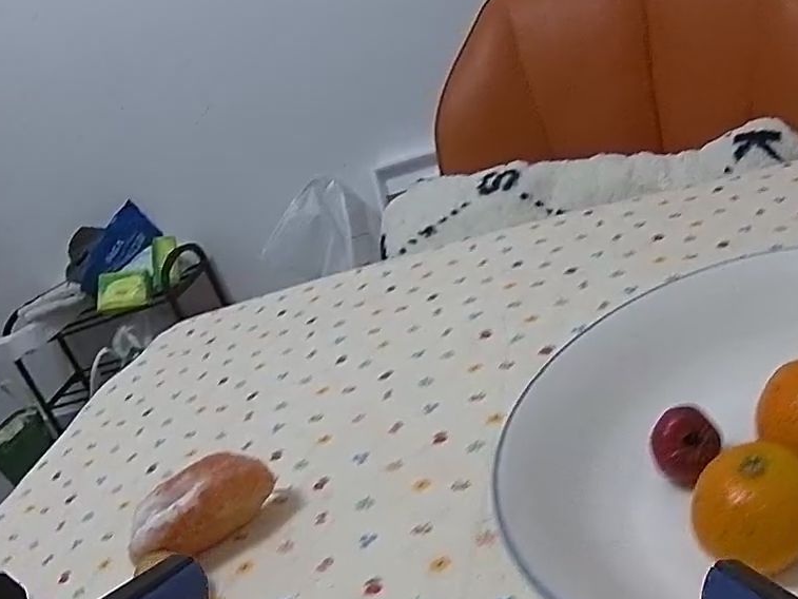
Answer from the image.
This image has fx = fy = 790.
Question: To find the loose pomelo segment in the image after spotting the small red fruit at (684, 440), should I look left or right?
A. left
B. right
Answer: A

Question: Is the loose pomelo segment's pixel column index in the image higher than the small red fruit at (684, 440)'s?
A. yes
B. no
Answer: B

